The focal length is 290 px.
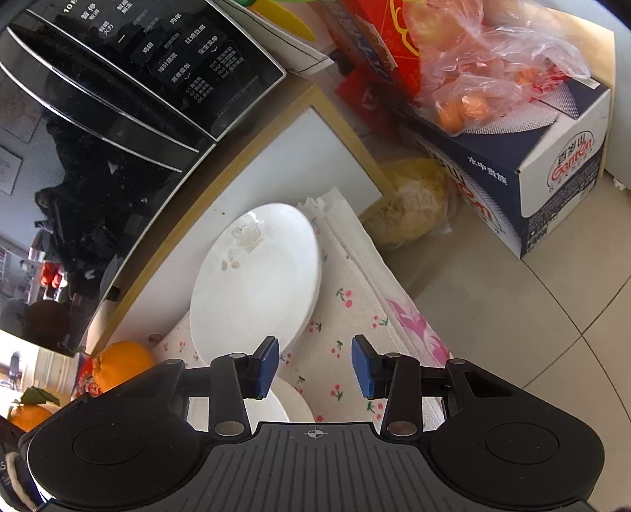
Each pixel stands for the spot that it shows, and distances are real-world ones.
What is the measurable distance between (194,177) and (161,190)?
9.3 centimetres

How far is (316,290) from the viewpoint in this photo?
23.3cm

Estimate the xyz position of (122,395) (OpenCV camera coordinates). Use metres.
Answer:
(-0.052, 0.033, 0.060)

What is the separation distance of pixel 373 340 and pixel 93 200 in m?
0.26

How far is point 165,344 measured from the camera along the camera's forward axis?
0.38 meters

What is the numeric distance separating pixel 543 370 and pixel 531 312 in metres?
0.10

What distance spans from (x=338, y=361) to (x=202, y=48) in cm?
25.1

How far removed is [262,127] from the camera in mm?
263

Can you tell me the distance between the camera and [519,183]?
266 millimetres

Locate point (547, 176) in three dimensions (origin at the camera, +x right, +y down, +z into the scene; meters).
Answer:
(0.292, -0.120, 0.272)

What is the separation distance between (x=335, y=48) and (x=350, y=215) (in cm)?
39.0

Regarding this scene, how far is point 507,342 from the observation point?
0.40 metres

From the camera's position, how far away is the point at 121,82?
0.459 feet

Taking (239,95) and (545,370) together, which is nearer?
(239,95)

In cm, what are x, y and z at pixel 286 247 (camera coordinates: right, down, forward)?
(-3.0, -2.4, 29.3)

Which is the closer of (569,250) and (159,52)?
(159,52)

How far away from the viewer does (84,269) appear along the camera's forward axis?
238 millimetres

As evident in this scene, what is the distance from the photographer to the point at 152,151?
183mm

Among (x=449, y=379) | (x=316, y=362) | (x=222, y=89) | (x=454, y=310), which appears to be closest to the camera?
(x=449, y=379)

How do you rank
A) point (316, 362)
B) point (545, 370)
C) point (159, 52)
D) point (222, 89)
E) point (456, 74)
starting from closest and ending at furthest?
point (159, 52)
point (222, 89)
point (316, 362)
point (456, 74)
point (545, 370)

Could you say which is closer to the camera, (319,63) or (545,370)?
(319,63)

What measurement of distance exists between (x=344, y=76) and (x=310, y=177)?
0.32 m

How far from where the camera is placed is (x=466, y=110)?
0.920ft
